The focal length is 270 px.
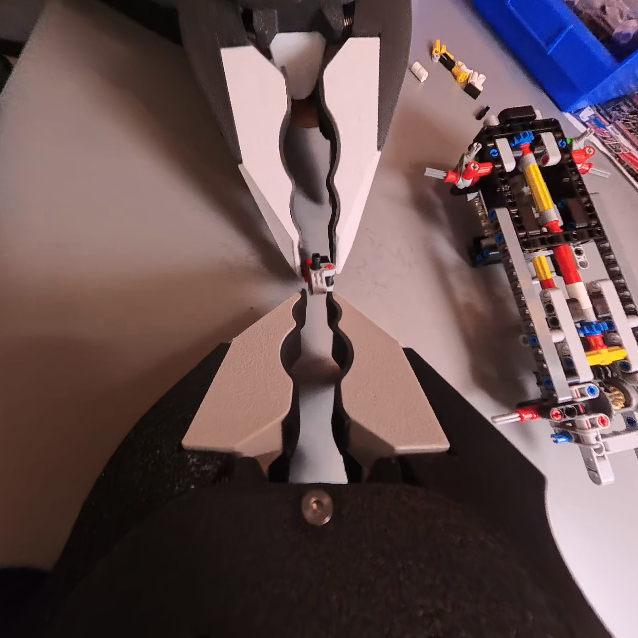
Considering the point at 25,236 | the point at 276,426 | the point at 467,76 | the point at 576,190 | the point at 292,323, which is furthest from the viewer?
the point at 467,76

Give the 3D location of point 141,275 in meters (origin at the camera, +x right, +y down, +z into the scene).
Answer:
(-0.101, -0.025, 0.152)

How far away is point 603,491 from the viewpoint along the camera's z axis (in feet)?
0.58

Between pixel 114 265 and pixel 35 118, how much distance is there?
4.40 inches

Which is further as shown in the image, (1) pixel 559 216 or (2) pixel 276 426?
(1) pixel 559 216

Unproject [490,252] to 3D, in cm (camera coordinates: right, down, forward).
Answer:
(12.0, -4.7, 18.7)

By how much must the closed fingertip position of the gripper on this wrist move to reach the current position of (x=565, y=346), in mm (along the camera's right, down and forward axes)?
(141, 30, 1)

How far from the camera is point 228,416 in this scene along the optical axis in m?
0.07

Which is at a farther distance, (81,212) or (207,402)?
(81,212)

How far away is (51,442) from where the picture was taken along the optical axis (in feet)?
0.40

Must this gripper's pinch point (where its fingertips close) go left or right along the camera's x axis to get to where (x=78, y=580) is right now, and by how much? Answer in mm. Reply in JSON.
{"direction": "left", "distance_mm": 39}

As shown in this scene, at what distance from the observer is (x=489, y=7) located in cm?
31.1

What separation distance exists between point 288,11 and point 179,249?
4.77 inches

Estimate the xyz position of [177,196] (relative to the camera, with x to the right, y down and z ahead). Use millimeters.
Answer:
(-90, -78, 171)

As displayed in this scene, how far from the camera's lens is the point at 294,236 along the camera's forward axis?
0.14 metres

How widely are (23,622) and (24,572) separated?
0.02m

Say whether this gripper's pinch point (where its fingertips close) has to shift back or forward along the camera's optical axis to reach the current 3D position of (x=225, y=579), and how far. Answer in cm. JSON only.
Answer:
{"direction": "back", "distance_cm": 11.1}

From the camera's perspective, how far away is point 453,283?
0.653ft

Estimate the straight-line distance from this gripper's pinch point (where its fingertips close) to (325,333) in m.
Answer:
0.03

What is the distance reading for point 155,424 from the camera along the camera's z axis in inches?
2.68

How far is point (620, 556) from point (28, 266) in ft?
1.25

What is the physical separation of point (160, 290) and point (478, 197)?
0.23m

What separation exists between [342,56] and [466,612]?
0.560ft

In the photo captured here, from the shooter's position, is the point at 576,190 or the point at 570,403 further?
the point at 576,190

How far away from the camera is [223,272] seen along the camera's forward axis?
16.3cm

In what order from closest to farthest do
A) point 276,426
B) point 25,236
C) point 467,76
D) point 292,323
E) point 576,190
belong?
point 276,426 → point 292,323 → point 25,236 → point 576,190 → point 467,76

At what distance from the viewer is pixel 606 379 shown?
15.8 cm
